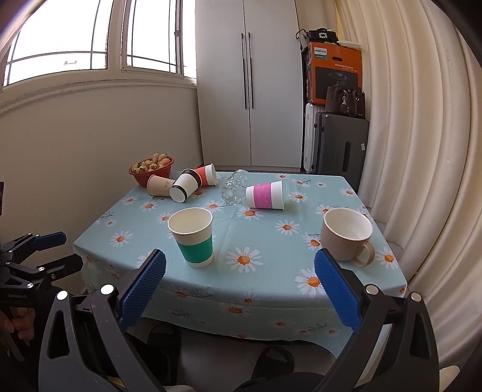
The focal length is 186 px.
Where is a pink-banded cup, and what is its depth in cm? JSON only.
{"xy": [265, 195], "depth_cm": 44.4}
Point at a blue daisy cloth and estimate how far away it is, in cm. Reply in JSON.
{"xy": [271, 271], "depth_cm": 30.4}
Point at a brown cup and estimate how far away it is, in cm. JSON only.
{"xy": [159, 185], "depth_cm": 53.7}
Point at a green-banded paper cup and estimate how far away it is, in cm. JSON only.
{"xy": [192, 237], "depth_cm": 27.4}
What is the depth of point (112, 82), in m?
0.632
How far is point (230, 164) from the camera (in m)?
1.908
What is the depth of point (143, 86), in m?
0.889
